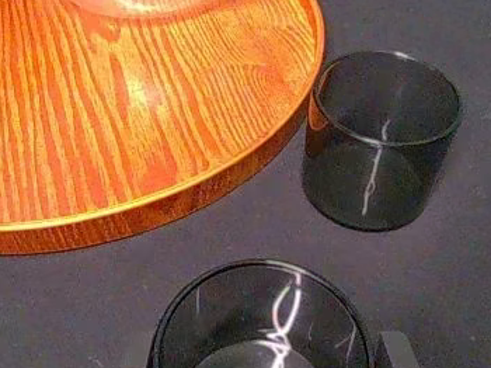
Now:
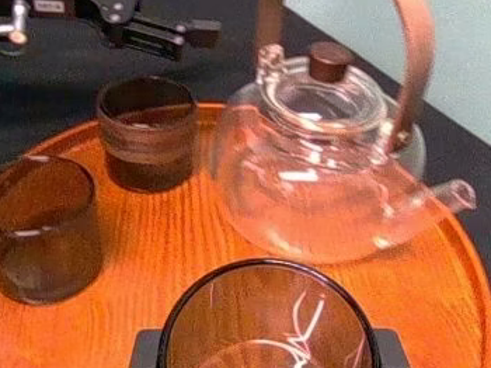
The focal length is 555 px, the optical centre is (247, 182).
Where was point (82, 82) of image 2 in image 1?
out of view
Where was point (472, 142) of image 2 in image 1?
out of view
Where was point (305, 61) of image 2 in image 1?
out of view
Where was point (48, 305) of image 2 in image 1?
out of view
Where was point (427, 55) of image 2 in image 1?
out of view
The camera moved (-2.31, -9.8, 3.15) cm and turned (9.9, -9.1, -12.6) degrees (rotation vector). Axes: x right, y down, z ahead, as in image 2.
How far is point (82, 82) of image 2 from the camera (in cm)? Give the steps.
In image 1: out of view, so can't triangulate
Depth ≈ 52.0 cm
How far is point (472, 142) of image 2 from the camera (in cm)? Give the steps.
In image 1: out of view, so can't triangulate
Depth ≈ 48.8 cm
